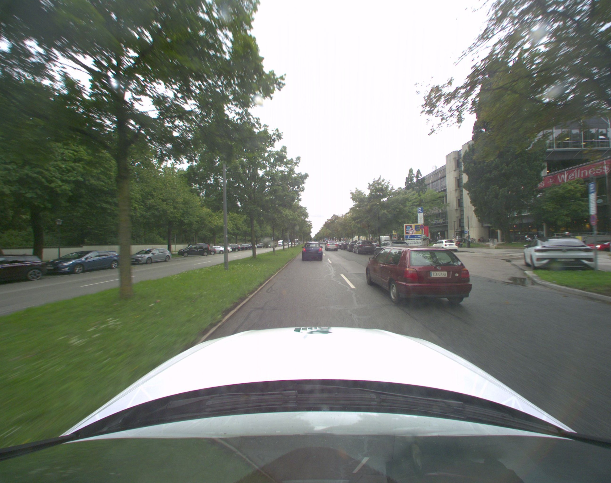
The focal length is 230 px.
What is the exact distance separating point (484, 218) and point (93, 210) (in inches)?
1933

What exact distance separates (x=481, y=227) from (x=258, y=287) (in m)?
51.0

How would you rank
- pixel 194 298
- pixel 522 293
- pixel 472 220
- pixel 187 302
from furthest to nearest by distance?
pixel 472 220
pixel 522 293
pixel 194 298
pixel 187 302

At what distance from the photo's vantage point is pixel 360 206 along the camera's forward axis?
2595cm

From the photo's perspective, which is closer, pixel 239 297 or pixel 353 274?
pixel 239 297

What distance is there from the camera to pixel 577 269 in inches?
387

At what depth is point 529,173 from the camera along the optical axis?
26.5m

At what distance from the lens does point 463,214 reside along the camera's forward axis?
164 ft

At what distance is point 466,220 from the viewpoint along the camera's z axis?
155 ft

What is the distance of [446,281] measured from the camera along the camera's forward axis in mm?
4544

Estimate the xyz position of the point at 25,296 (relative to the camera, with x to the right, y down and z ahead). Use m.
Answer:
(-9.66, 1.90, 7.78)

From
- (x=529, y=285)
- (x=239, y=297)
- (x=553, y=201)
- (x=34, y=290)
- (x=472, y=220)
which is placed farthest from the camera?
(x=472, y=220)

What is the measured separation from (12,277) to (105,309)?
13.7 m

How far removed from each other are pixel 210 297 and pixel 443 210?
185ft

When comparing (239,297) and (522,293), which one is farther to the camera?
(522,293)

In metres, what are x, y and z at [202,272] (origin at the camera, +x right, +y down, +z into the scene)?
(-4.52, 1.35, 9.66)

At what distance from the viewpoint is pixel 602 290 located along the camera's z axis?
6.12 metres

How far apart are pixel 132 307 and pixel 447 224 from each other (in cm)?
6230

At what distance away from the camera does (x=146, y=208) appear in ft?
76.2

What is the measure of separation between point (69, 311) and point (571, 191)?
39.3 m

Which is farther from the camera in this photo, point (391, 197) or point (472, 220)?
point (472, 220)

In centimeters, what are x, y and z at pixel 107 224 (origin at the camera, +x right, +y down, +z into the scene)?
(-2995, -226, 3382)

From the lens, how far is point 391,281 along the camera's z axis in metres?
5.66
